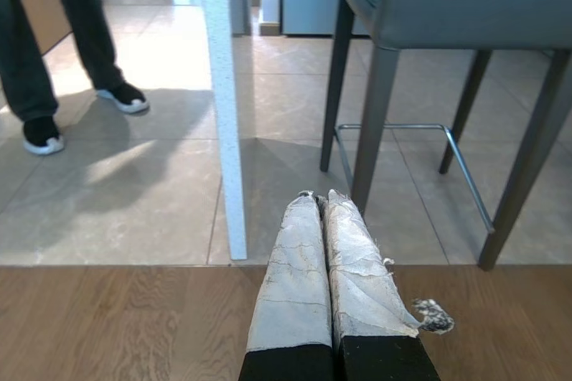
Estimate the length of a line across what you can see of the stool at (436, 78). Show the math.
Real size ≈ 54.9 cm
Opposite edges: (335, 31), (556, 135)
Size in pixels = √((556 - 335)² + (135 - 31)²) = 244 px
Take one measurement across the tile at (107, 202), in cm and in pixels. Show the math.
Real size ≈ 59.6 cm
Opposite edges: (11, 202), (216, 202)
Size in pixels = 216 - 11 = 205 px
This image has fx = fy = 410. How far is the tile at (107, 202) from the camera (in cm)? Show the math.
Distance from the camera = focal length · real size / size in pixels = 410 · 59.6 / 205 = 119.2 cm
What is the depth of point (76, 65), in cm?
192.7
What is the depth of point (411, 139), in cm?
145.8
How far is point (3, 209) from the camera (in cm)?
114.0
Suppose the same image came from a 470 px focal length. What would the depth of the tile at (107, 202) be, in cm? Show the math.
Distance from the camera = focal length · real size / size in pixels = 470 · 59.6 / 205 = 136.6 cm
